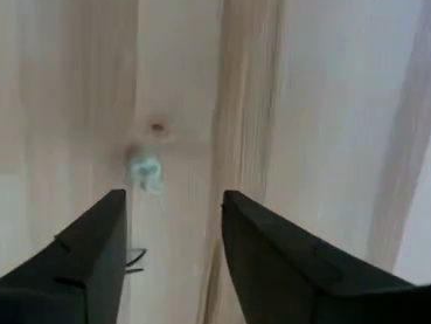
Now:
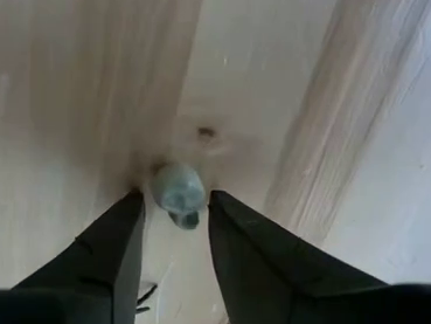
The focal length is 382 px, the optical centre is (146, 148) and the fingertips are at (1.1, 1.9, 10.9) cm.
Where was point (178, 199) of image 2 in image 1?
[142, 171]
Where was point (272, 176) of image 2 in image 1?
[210, 154]
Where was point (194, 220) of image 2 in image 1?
[160, 190]
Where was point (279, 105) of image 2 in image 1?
[202, 105]
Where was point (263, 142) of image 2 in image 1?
[198, 132]
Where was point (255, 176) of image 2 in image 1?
[197, 155]
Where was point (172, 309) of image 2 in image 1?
[162, 269]
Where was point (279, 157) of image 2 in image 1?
[211, 139]
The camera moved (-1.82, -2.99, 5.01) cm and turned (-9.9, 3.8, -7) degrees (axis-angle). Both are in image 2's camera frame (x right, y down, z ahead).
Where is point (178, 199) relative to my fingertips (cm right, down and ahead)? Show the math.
Match in image 1: (142, 171)
Lens distortion: small
Corrected for the turn = (142, 171) rotated by (9.9, -3.8, 7) degrees = (118, 103)
Shift in y = 103 - 199 = -96 px
Pixels from centre = 103 - 148 = -45 px
Depth = (focal length * move down - pixels from centre * move ahead) / shift = (382 * (-2.99) - (-45) * 5.01) / (-96) = (-1142.18 - (-225.45)) / (-96) = -916.73 / (-96) = 9.5 cm
Right of the camera = (x - centre x) * depth / focal length = (178 - 146) * 9.5 / 382 = 0.8 cm
Down from the camera = (y - centre y) * depth / focal length = (199 - 148) * 9.5 / 382 = 1.3 cm
Offset = (right, down, depth) - fingertips = (0.8, 1.3, 9.5) - (1.1, 1.9, 10.9) = (-0.3, -0.6, -1.4) cm
Between the fingers? maybe
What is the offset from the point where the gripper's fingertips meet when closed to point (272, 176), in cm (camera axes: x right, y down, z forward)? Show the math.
Match in image 1: (210, 154)
Lens distortion: small
Corrected for the turn = (210, 154) rotated by (9.9, -3.8, 7) degrees = (188, 94)
Shift in x = 188 - 272 = -84 px
Pixels from centre = 188 - 146 = 42 px
Depth = (focal length * move right - pixels from centre * move ahead) / shift = (382 * (-1.82) - 42 * 5.01) / (-84) = (-695.24 - 210.42) / (-84) = -905.66 / (-84) = 10.8 cm
Right of the camera = (x - centre x) * depth / focal length = (272 - 146) * 10.8 / 382 = 3.6 cm
Down from the camera = (y - centre y) * depth / focal length = (176 - 148) * 10.8 / 382 = 0.8 cm
Offset = (right, down, depth) - fingertips = (3.6, 0.8, 10.8) - (1.1, 1.9, 10.9) = (2.5, -1.1, -0.1) cm
Between the fingers? maybe
